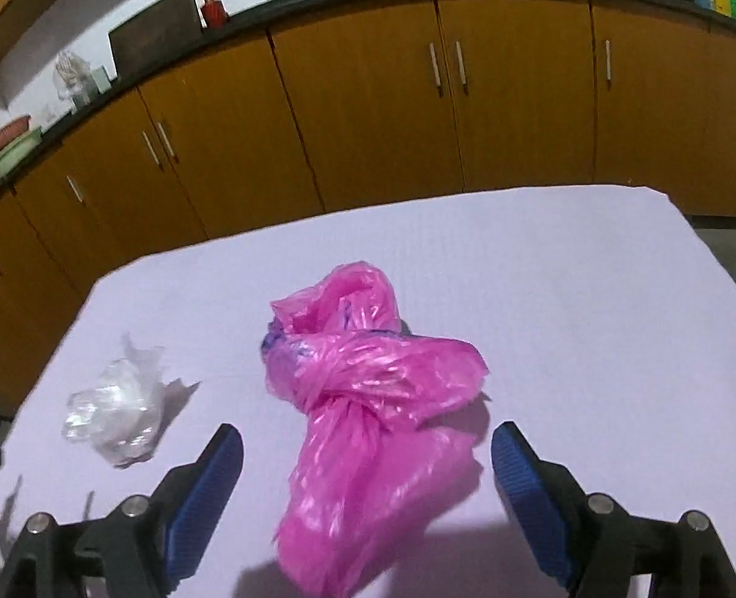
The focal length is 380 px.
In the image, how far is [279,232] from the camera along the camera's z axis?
0.326 metres

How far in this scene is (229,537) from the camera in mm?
135

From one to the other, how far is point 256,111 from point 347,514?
3.109 ft

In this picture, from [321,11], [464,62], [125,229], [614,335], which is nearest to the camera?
[614,335]

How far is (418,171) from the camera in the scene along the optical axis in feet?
3.046

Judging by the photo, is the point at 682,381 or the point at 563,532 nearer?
the point at 563,532

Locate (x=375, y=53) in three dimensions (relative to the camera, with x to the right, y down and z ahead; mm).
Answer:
(16, -562, 729)

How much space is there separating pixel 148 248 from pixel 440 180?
0.957m

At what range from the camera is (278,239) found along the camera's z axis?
0.317 metres

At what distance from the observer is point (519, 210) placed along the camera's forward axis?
0.266 meters

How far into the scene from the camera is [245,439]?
0.175 metres

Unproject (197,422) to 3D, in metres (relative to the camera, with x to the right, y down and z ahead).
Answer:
(-0.097, 0.068, 0.189)

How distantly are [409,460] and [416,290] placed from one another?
13.6 centimetres

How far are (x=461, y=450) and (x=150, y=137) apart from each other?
3.624 feet

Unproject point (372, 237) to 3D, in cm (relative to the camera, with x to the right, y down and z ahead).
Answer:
(0.3, -4.6, 28.3)

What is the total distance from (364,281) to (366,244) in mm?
120

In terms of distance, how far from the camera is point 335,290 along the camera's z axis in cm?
16.1

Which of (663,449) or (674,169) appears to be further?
(674,169)

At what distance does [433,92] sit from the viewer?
0.784m

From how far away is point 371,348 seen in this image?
0.406 ft

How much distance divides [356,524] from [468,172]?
950 millimetres

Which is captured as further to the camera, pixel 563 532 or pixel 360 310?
pixel 360 310

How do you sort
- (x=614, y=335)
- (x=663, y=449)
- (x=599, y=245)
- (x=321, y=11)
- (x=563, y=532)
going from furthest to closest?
(x=321, y=11) > (x=599, y=245) > (x=614, y=335) > (x=663, y=449) > (x=563, y=532)
